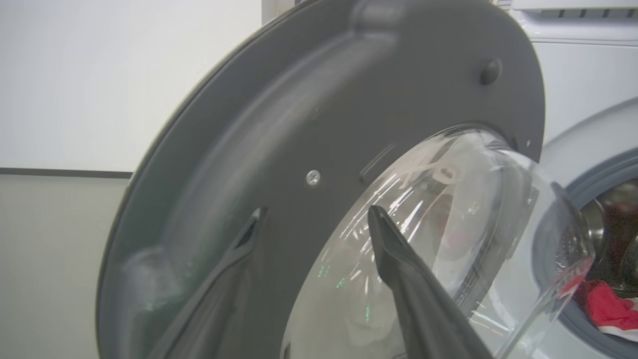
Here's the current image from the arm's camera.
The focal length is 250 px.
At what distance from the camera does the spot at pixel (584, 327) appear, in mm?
Its depth is about 350 mm.
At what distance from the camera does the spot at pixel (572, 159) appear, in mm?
Its depth is about 306 mm.
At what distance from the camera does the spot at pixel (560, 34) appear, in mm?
Its depth is about 282 mm.
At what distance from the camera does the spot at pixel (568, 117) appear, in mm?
Its depth is about 293 mm.
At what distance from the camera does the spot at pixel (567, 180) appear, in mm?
Its depth is about 314 mm.
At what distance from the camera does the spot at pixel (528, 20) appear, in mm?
Its depth is about 300 mm.
